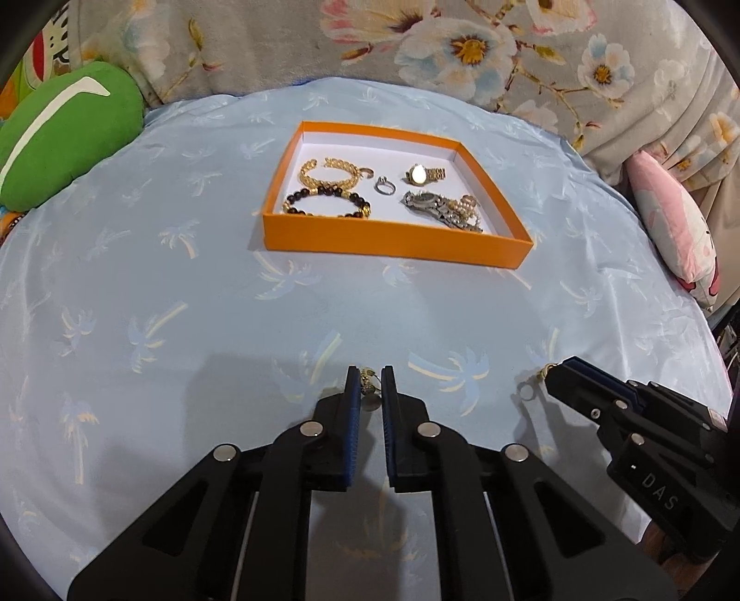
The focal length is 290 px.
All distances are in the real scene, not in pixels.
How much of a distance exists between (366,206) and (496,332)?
143 mm

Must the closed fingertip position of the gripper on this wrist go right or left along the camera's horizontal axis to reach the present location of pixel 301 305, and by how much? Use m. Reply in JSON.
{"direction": "left", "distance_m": 0.040}

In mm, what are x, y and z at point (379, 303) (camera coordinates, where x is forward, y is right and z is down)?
(177, 6, 2)

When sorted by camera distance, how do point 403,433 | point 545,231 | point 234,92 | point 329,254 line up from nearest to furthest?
1. point 403,433
2. point 329,254
3. point 545,231
4. point 234,92

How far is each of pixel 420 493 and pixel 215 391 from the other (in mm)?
113

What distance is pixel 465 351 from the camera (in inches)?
6.49

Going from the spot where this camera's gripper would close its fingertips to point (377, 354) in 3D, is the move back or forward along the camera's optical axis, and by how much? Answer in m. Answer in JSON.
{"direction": "forward", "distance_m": 0.024}

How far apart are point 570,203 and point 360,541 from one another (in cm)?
47.0

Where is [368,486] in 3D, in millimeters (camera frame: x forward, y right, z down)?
(111, -1, 85)

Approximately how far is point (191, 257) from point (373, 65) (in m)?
0.451

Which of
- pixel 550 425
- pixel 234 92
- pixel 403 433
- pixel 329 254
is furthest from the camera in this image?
pixel 234 92

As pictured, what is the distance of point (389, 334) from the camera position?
0.538 feet

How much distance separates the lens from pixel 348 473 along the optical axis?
6.7 centimetres

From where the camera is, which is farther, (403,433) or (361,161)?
(361,161)

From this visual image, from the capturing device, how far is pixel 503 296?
0.201 m

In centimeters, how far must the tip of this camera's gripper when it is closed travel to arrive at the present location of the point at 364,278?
7.6

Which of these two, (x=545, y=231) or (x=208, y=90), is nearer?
(x=545, y=231)

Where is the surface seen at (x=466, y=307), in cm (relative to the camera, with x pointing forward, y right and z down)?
(18.7, 6.6, 0.5)

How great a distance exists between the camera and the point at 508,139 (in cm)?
39.0

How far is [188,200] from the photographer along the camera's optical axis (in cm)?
21.5

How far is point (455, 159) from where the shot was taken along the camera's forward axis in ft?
1.088

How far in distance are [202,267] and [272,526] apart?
0.175m

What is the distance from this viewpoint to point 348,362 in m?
0.149

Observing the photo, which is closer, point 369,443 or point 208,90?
point 369,443

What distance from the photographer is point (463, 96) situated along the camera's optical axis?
0.424 meters

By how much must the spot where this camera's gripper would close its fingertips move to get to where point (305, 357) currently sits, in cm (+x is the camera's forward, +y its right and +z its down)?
(1.6, -3.4, -0.5)

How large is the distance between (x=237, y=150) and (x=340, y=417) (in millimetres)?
329
